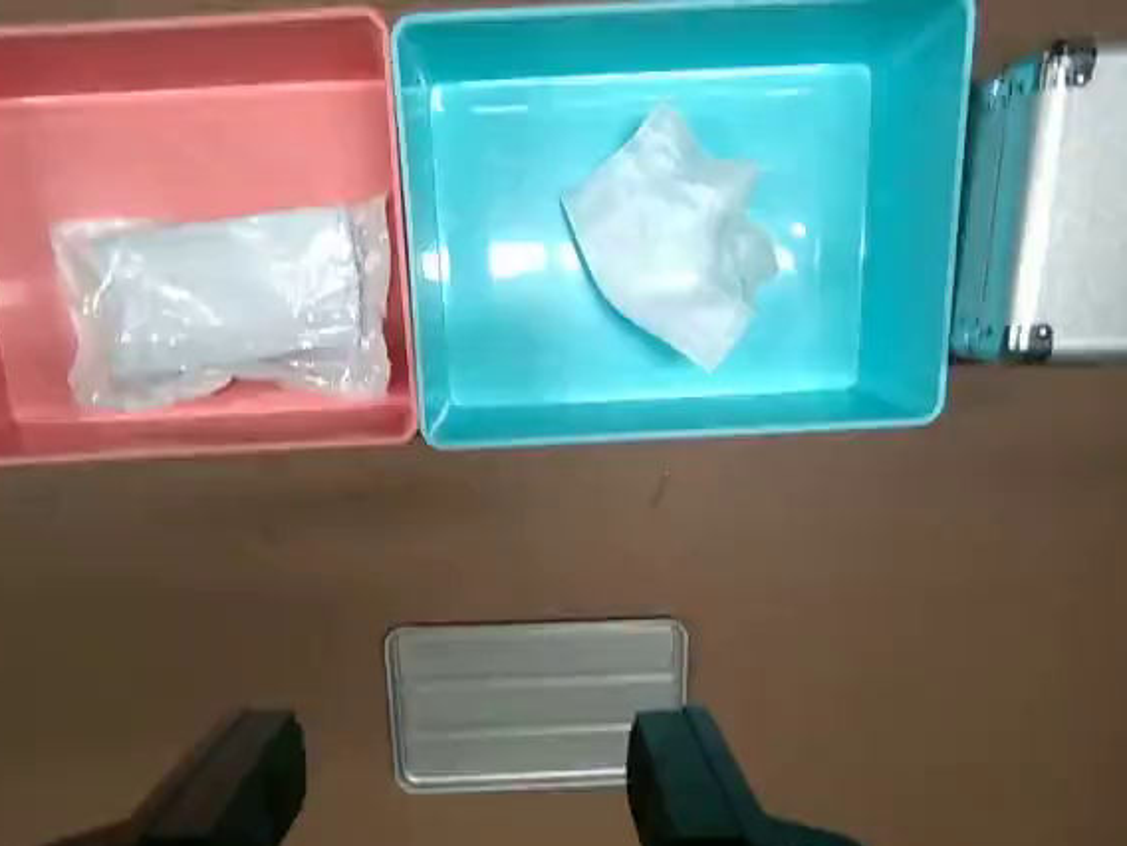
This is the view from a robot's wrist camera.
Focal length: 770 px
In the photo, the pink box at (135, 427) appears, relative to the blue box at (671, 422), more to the left.
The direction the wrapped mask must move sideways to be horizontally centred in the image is right.
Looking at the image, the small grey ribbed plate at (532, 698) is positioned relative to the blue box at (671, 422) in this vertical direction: down.
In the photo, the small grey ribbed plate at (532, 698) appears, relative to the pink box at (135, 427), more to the right.
